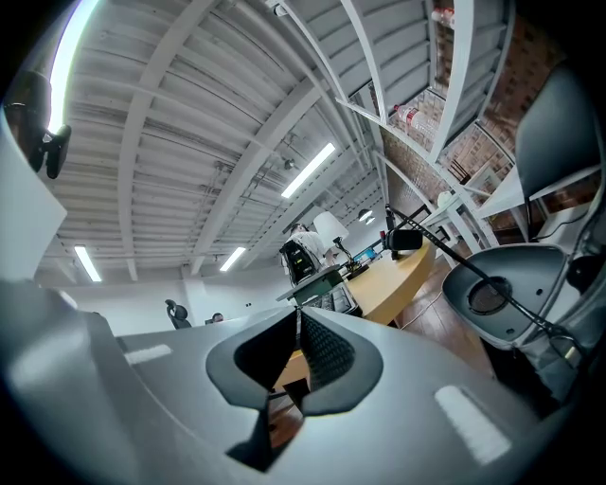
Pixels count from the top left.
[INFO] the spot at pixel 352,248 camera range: 523.7 centimetres.
